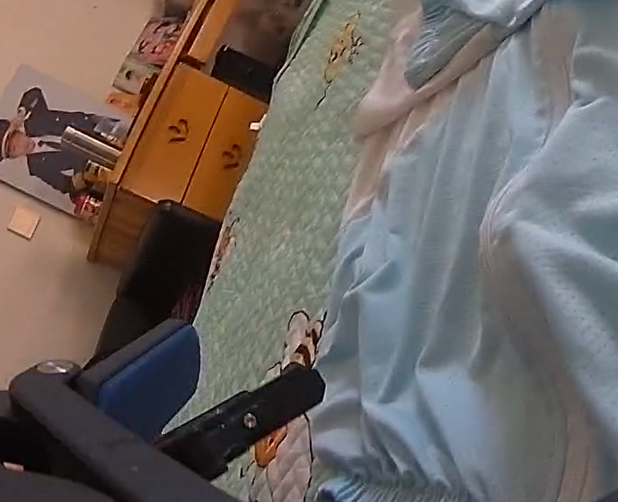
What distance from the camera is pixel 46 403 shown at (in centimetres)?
8.2

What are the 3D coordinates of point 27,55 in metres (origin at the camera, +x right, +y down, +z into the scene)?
(-1.009, -0.644, 2.142)

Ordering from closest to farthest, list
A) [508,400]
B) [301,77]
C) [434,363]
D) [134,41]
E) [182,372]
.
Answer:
[182,372] → [508,400] → [434,363] → [301,77] → [134,41]

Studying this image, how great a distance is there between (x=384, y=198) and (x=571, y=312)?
0.231 metres

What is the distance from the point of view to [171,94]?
1705 mm

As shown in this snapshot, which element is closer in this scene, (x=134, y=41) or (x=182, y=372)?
(x=182, y=372)

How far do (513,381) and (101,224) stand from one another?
5.488 ft

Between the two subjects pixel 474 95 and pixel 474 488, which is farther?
pixel 474 95

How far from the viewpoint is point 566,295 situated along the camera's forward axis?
0.203m

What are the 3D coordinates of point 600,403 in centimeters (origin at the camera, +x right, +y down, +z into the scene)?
(8.4, 4.7, 18.2)

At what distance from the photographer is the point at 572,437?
0.619 feet

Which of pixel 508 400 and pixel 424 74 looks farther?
pixel 424 74

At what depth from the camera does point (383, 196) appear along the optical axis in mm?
425

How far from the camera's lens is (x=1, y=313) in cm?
184.5

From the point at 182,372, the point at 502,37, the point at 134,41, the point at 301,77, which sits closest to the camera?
the point at 182,372

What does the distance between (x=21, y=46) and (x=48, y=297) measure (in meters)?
0.896

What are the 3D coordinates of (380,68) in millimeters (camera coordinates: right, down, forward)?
(65, -171, 612)

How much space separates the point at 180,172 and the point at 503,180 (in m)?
1.431

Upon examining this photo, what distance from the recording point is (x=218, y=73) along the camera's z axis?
6.387ft

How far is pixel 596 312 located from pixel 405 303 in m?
0.159

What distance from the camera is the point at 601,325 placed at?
191 mm

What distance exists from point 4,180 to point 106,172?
35.2cm

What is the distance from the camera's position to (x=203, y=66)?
1781mm
